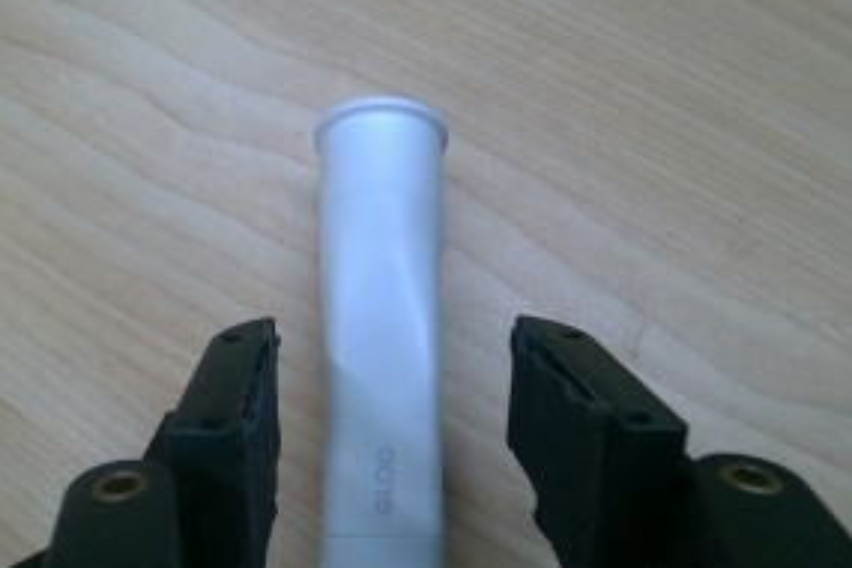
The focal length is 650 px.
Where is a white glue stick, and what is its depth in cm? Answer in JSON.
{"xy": [381, 369], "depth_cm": 10.9}
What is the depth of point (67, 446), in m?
0.124
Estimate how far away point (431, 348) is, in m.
0.112
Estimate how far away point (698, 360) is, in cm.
13.4
